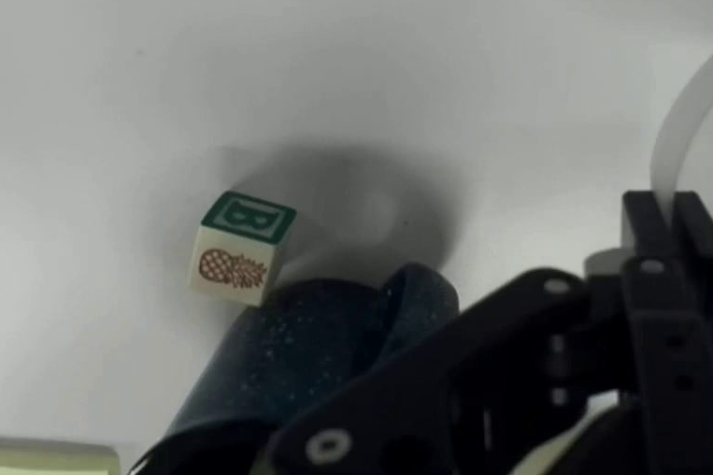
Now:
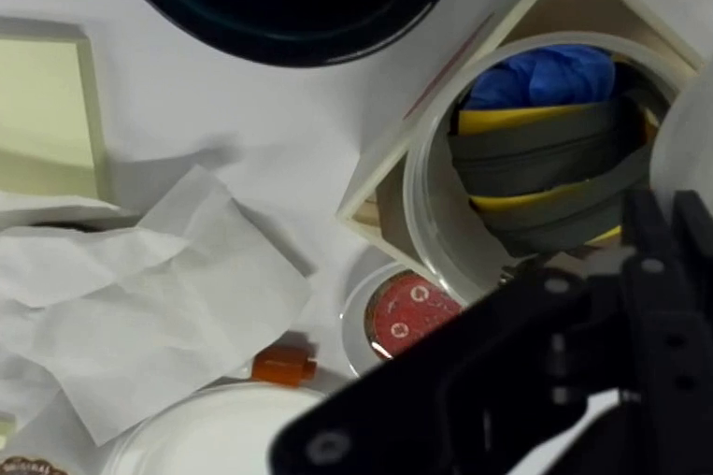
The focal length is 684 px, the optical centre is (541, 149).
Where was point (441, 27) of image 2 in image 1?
hidden
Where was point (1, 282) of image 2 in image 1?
out of view
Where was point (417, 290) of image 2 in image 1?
out of view
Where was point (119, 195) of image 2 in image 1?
out of view
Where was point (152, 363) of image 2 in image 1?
out of view
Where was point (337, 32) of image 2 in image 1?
out of view
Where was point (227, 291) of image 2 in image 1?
out of view
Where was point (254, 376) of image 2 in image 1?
out of view
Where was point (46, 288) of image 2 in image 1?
out of view
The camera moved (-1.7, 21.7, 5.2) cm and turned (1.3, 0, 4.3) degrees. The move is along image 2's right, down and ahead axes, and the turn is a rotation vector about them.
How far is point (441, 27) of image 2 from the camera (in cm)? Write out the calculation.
Match in image 1: hidden, so can't triangulate
Depth by eye ≈ 29.7 cm
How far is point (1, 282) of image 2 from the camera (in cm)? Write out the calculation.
Match in image 1: out of view, so can't triangulate
Depth by eye ≈ 27.9 cm
